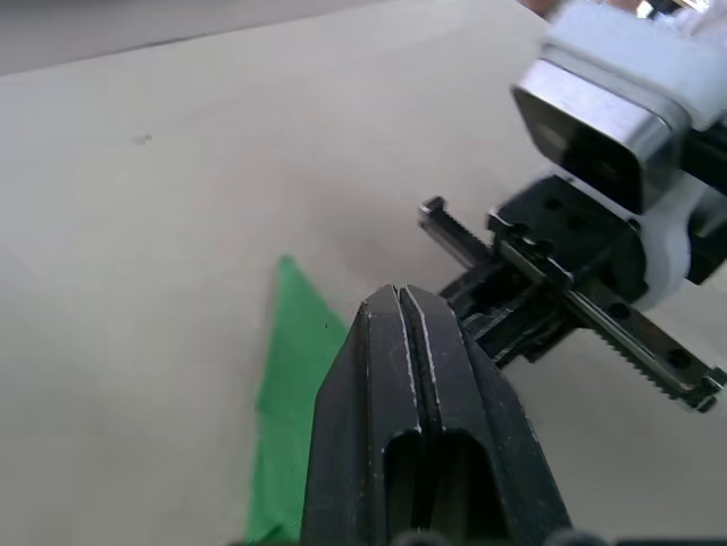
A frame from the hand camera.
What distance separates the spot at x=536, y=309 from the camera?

6in

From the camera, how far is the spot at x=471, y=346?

3in

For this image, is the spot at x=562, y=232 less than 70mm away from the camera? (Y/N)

N

